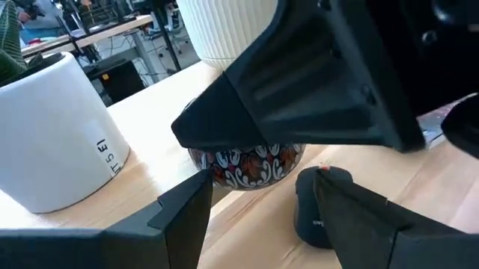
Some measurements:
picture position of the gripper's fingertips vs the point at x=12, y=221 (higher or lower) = higher
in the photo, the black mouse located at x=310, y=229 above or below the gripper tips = below
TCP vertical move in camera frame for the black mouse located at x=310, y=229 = down
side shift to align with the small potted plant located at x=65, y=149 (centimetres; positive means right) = -10.9
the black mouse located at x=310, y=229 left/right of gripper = right
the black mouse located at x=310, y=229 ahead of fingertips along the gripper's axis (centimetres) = 8.9
